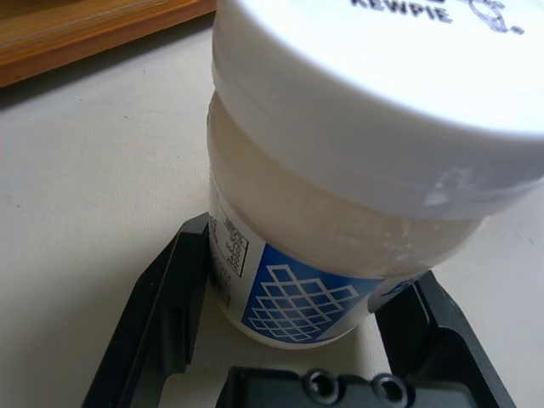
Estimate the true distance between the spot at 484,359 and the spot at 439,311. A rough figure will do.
That's roughly 11 millimeters.
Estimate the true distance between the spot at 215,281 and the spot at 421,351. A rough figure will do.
That's roughly 50 millimeters.
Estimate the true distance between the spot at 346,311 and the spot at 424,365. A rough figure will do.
That's roughly 23 millimeters.
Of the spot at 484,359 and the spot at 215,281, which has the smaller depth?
That would be the spot at 484,359.
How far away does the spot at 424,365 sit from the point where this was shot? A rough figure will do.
I'd say 74 millimeters.
